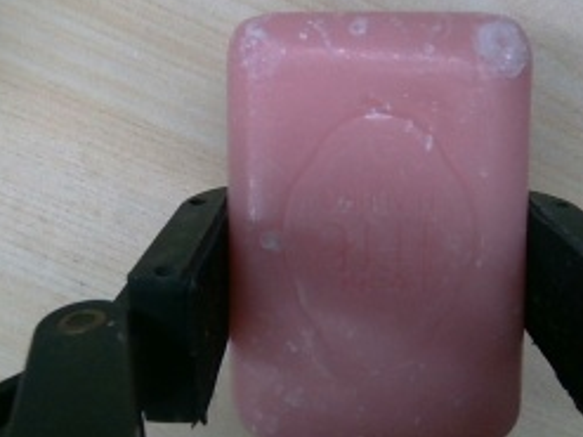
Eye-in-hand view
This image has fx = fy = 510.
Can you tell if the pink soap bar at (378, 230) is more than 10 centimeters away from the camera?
no
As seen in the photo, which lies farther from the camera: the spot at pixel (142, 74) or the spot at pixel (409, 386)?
the spot at pixel (142, 74)
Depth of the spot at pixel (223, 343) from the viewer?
around 8.7 centimeters
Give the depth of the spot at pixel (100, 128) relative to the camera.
around 13.5 centimeters
